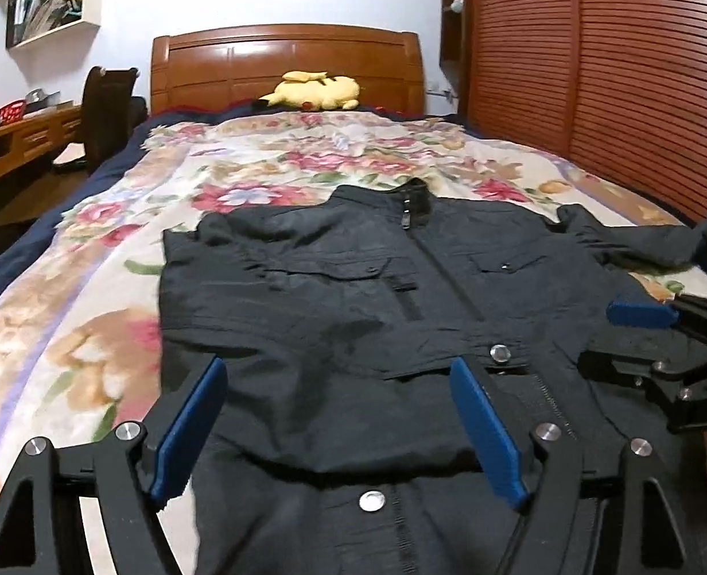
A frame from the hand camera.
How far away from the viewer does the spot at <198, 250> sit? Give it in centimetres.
Roughly 34.3 centimetres.
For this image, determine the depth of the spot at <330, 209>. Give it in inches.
Depth: 19.6 inches.
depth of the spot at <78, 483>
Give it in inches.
The camera is 2.1 inches from the spot at <78, 483>.
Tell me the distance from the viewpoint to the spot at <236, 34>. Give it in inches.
51.7 inches or so.
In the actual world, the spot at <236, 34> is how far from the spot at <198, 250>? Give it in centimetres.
Somewhere around 156.7 centimetres.
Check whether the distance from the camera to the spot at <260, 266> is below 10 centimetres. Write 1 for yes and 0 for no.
0
